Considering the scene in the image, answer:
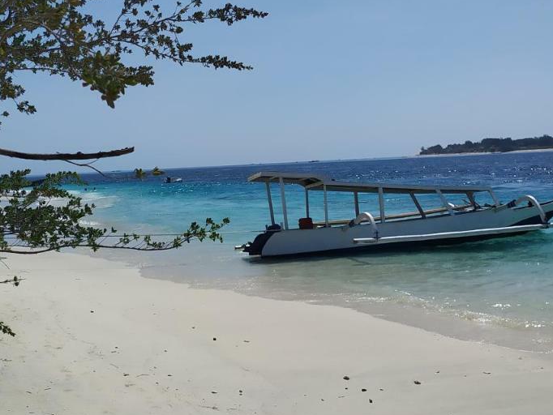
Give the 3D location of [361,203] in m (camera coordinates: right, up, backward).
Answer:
(5.34, 0.25, -41.01)

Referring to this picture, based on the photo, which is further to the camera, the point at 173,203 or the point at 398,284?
the point at 173,203

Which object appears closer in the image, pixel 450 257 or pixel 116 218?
pixel 450 257

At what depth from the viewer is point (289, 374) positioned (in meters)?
7.81

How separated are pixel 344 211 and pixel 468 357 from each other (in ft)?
102

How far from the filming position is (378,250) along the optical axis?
64.6ft

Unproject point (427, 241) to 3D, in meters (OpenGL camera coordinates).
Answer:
(4.55, -1.00, -19.67)

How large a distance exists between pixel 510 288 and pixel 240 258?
841 cm

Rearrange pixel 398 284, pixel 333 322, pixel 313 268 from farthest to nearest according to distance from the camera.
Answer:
pixel 313 268
pixel 398 284
pixel 333 322

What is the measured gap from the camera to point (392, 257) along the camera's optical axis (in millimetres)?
18656

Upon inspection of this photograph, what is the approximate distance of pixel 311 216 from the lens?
127 feet

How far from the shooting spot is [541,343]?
9.19 metres

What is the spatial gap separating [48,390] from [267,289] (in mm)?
7807

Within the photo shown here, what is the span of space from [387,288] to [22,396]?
8.82 meters

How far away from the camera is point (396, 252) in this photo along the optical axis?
64.0 ft

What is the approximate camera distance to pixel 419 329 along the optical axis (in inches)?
396

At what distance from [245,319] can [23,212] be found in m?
7.87

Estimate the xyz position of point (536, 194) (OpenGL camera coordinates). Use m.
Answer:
(18.13, 0.97, -45.51)

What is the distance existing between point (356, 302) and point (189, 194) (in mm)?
52591

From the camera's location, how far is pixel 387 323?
10529 millimetres

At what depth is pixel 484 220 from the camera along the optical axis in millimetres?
20983

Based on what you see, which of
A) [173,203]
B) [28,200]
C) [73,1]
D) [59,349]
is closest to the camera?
[73,1]

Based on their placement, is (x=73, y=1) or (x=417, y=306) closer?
(x=73, y=1)
